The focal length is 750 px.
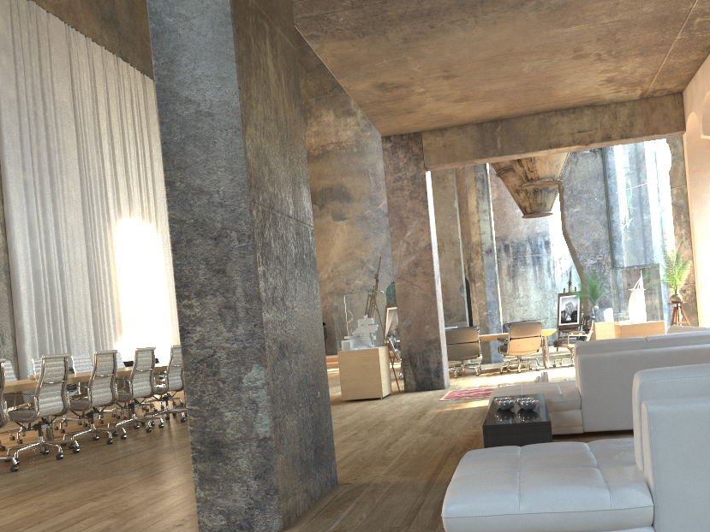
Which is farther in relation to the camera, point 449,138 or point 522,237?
point 522,237

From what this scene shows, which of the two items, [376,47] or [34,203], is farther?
[34,203]

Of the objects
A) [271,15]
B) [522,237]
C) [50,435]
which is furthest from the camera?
[522,237]

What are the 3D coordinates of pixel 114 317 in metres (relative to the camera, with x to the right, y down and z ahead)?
(-5.80, 1.26, 18.21)

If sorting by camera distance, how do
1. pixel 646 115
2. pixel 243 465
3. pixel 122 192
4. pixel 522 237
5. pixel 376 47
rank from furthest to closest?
pixel 522 237 > pixel 122 192 > pixel 646 115 > pixel 376 47 > pixel 243 465

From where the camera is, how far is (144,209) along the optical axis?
20.5 meters

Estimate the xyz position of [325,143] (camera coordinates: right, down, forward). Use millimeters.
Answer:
(-967, -4067, 25820)

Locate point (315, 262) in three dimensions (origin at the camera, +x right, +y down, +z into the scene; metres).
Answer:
(-0.25, -0.02, 4.77)

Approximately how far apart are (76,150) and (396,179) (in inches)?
373

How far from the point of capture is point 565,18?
7691 millimetres

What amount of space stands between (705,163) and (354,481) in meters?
8.10

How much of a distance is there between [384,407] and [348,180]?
55.9 feet

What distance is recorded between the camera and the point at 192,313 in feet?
12.4

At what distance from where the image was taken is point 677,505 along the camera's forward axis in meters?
2.33

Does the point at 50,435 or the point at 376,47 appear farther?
the point at 50,435

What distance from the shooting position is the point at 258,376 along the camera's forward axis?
3.67 m

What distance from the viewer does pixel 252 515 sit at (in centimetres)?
363

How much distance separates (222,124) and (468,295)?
21814mm

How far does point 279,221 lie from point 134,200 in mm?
16862

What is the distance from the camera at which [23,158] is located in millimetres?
15839

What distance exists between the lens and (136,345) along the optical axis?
1898cm

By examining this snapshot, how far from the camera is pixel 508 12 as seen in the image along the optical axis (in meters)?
7.42

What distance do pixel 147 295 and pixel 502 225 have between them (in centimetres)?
1126
